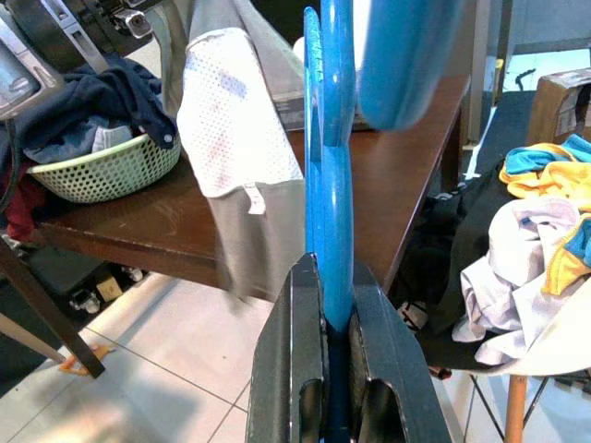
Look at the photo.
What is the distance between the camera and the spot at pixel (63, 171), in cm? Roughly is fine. 52 centimeters
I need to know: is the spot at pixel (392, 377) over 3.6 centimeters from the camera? yes
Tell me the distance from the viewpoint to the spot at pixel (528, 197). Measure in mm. 437 millimeters
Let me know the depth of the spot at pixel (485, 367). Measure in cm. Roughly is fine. 45 centimeters
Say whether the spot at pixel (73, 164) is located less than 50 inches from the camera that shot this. yes
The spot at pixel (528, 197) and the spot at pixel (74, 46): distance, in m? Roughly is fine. 0.46 meters
